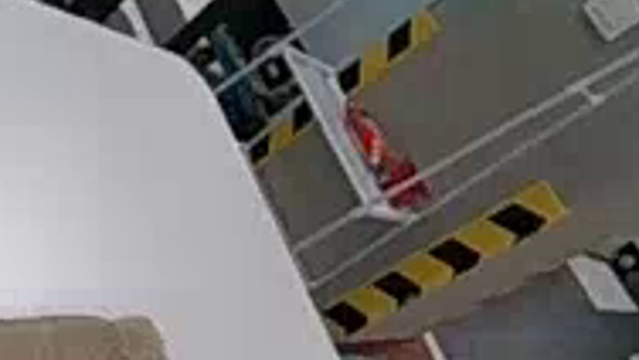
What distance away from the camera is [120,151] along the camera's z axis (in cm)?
49.9

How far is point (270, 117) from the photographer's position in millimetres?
2514

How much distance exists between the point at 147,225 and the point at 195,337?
0.266ft

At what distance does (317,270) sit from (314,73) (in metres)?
0.596

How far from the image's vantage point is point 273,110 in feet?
8.281

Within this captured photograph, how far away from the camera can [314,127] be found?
239.7 centimetres

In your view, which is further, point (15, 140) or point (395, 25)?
point (395, 25)

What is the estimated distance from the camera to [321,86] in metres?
2.132

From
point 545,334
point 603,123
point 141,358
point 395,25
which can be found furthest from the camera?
point 545,334

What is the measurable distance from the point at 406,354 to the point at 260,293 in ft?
8.023

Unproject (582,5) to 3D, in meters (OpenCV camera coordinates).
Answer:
(0.654, -0.446, 2.068)

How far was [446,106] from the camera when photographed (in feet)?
7.242

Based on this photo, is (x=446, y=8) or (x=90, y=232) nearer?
(x=90, y=232)

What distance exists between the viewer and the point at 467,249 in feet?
6.984

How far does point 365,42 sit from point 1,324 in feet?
7.025

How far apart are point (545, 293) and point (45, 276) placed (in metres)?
5.177

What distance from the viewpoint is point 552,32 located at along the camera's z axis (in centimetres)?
209.7

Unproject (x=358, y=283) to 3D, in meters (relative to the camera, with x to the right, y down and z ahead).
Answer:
(0.106, 0.310, 2.249)

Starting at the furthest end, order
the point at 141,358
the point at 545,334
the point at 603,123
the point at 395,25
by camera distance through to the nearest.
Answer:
the point at 545,334
the point at 395,25
the point at 603,123
the point at 141,358

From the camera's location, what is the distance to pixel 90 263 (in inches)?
16.31

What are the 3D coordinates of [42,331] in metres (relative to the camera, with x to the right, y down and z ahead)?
(-0.135, 0.075, 0.342)

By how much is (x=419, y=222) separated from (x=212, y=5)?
845 millimetres
